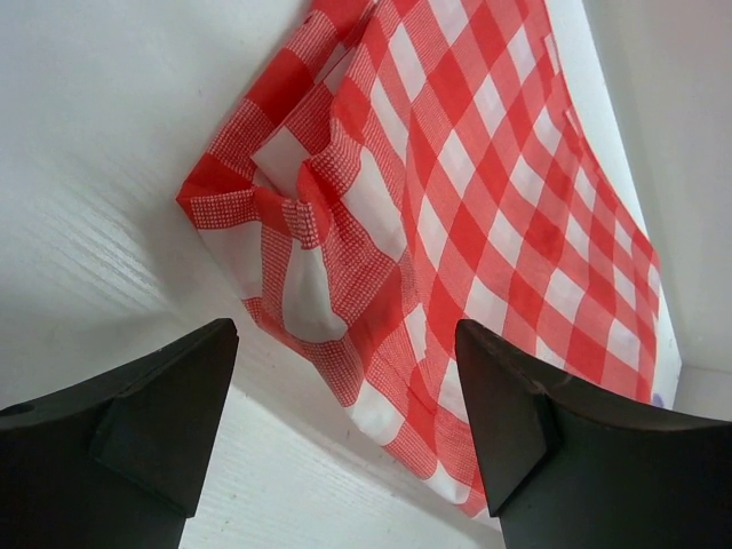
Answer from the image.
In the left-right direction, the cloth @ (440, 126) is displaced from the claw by 4.7 centimetres right.
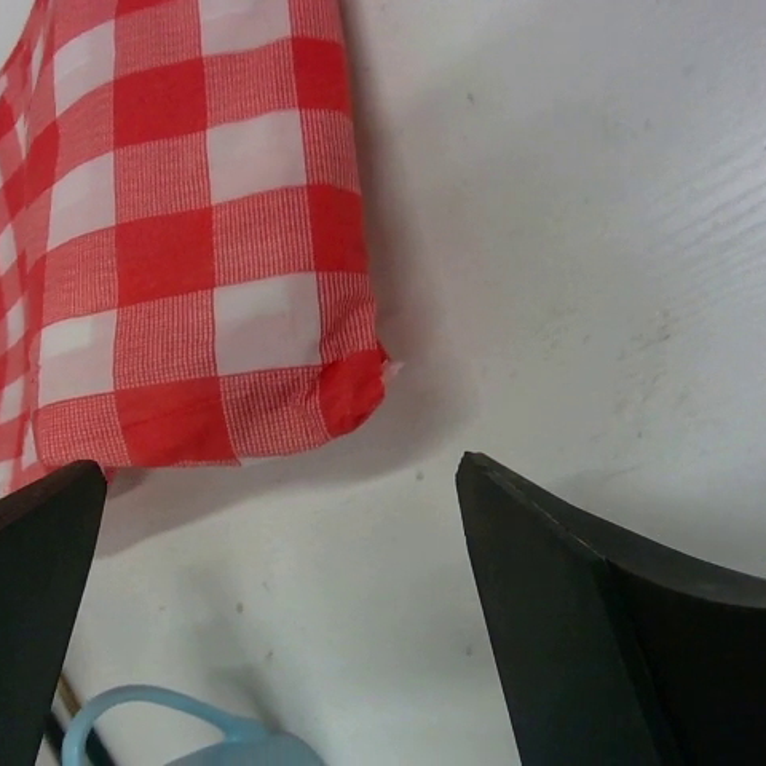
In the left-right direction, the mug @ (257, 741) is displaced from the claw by 1.4 centimetres left.
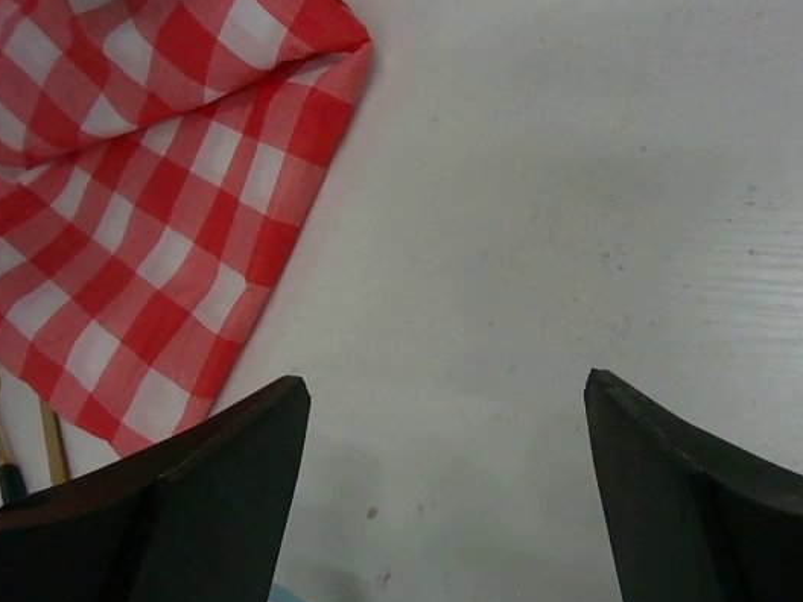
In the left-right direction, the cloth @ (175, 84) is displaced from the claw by 14.6 centimetres left.
